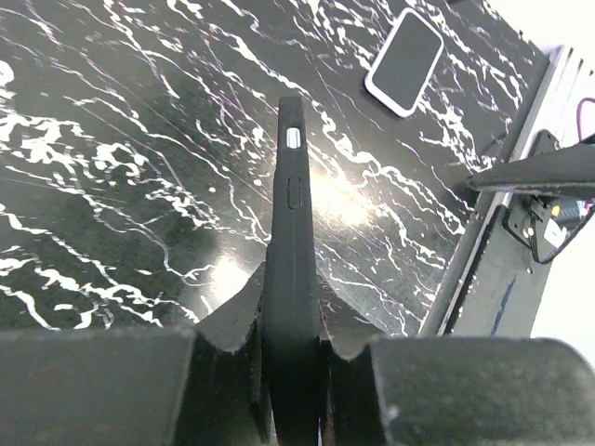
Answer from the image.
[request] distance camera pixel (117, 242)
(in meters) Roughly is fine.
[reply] 0.33
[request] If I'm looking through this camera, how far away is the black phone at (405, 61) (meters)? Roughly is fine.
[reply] 0.48
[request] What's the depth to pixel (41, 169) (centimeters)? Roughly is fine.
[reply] 31
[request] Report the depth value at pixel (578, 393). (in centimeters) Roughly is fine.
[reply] 3
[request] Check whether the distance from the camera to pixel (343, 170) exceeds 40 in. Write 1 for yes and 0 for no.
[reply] 0
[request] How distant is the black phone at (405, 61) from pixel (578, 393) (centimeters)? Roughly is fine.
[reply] 52
